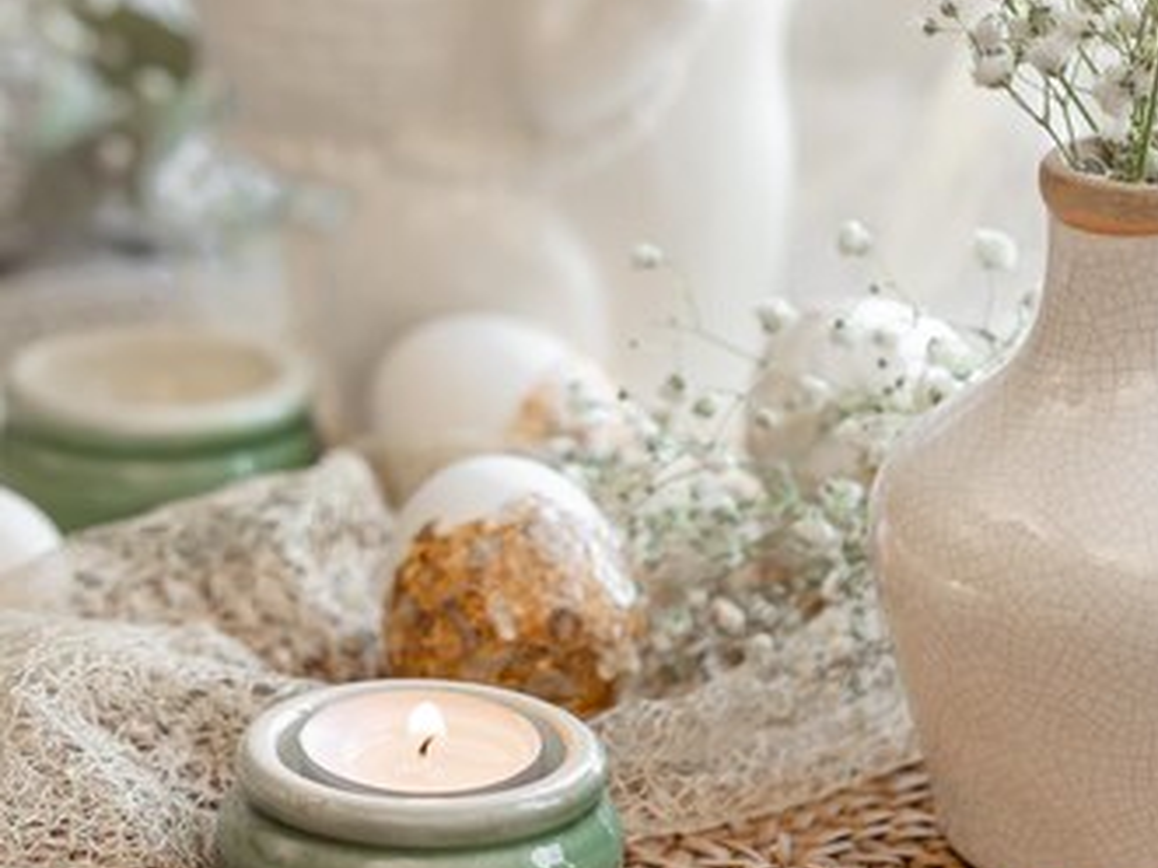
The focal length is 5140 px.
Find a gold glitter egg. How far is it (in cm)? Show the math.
Location: (512, 586)
Endpoints: (404, 509), (631, 670)
Size in pixels = √((631 - 404)² + (670 - 509)²) = 278 px
Real size ≈ 5.3 cm
Depth = focal length · real size / size in pixels = 5140 · 5.3 / 278 = 98.0 cm
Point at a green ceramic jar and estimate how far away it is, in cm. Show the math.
Location: (418, 838)
Endpoints: (222, 813), (620, 855)
Size in pixels = √((620 - 222)² + (855 - 813)²) = 400 px
Real size ≈ 6.9 cm
Depth = focal length · real size / size in pixels = 5140 · 6.9 / 400 = 88.7 cm
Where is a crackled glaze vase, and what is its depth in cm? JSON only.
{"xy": [1145, 572], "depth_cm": 88.9}
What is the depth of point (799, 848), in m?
0.951
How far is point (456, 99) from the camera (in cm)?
117.7
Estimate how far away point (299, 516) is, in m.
1.042
